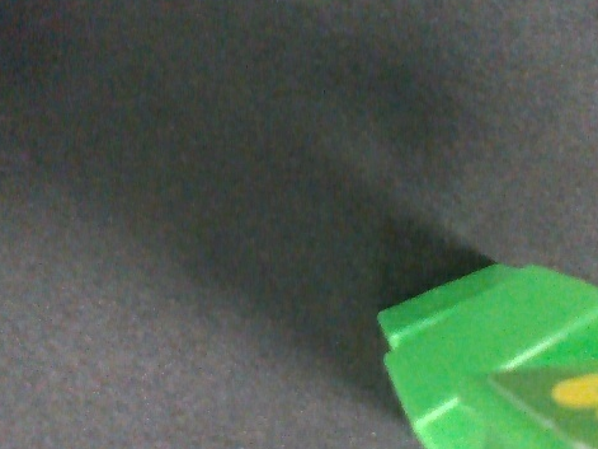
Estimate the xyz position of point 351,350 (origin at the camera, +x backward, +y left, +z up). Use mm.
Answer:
(-177, -12, -29)

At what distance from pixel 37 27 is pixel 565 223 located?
130mm

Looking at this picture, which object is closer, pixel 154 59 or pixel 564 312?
pixel 564 312

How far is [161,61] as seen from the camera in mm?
181

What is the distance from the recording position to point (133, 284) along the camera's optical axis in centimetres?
18.0

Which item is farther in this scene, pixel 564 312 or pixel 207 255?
pixel 207 255

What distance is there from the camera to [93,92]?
0.596ft

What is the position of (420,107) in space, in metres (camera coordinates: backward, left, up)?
(-0.177, -0.028, 0.027)

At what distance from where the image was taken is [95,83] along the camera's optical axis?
0.182 m

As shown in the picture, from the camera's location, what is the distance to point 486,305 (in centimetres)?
12.7

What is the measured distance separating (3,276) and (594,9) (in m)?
0.149

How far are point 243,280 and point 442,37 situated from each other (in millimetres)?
72

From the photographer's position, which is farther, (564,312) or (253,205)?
(253,205)

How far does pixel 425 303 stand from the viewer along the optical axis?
0.162 meters

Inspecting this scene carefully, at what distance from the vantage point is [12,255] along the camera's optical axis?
0.597ft

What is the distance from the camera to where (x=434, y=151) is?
0.177 metres

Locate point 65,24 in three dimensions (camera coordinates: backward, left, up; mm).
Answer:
(-182, 54, 46)

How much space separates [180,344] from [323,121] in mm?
61

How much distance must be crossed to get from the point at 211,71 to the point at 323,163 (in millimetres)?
33

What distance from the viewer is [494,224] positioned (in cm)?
17.6

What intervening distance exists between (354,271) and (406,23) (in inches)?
2.29
